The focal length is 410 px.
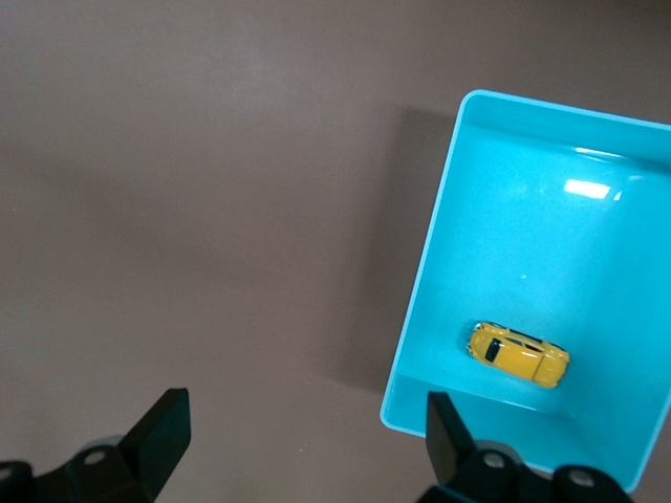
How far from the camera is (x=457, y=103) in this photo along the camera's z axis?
1.381 feet

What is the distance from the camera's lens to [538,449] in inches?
15.57

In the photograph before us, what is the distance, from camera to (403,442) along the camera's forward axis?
0.496 m

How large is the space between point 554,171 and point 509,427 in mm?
270

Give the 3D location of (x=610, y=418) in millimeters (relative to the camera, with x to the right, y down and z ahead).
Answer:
(262, 159, 385)

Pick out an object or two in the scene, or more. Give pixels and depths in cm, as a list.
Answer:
- cyan bin (420, 315): 46.3 cm

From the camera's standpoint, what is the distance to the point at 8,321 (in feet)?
1.820

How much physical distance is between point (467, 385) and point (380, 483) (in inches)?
6.85

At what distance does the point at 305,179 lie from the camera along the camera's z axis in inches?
18.06

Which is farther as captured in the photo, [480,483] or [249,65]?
[249,65]

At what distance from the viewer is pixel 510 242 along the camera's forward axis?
0.435m

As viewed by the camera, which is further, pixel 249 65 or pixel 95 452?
pixel 249 65

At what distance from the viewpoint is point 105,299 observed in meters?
0.526

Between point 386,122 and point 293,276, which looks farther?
point 293,276

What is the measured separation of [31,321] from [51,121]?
0.270 metres

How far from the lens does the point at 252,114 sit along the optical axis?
1.494ft

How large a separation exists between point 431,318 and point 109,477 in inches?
15.70

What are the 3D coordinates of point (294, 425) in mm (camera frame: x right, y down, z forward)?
(-56, 220, 515)
